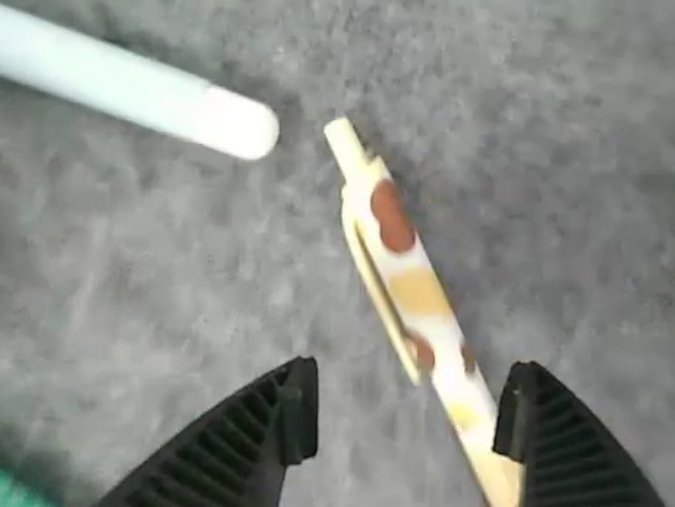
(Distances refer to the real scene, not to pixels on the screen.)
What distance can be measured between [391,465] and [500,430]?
0.047 metres

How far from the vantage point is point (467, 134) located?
14.1 centimetres

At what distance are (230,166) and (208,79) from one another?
18mm

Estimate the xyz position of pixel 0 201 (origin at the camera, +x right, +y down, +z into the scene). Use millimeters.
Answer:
(-70, -11, 143)

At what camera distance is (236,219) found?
0.145m

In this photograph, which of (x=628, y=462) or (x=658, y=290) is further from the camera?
(x=658, y=290)

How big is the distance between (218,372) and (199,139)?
5.5cm

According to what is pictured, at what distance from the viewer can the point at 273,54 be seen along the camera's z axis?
13.7 centimetres

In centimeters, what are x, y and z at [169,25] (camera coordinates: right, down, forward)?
(-3.3, -4.5, 13.5)

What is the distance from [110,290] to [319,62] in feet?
0.221

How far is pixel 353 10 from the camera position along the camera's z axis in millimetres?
135

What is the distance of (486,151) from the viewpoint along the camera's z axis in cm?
14.2

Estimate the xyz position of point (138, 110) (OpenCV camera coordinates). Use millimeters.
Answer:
(-38, -27, 129)

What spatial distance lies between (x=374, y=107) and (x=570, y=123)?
0.042 m

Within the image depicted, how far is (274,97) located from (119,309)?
0.058 m

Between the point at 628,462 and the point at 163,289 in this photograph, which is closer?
the point at 628,462

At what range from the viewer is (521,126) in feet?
0.461

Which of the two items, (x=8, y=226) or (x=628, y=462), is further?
(x=8, y=226)

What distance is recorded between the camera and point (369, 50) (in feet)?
0.448

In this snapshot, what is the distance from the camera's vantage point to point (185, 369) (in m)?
0.153

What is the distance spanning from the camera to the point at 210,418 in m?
0.111
